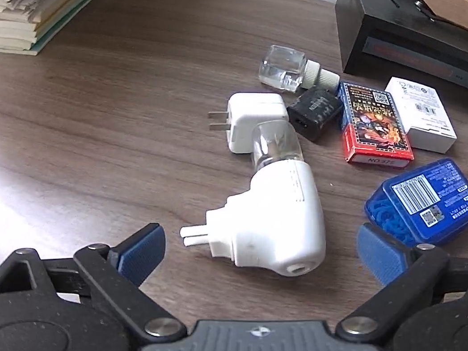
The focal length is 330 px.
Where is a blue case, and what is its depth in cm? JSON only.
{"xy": [426, 204], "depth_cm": 21.4}
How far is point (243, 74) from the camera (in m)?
0.323
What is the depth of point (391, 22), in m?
0.303
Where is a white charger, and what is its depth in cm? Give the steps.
Pixel: (247, 109)
Edges: (226, 136), (274, 93)
Size in pixels = sqrt((274 - 226)^2 + (136 - 93)^2) = 64 px
Real size: about 4.7 cm
Distance = focal length * real size / size in pixels = 330 * 4.7 / 64 = 24.2 cm
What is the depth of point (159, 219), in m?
0.208
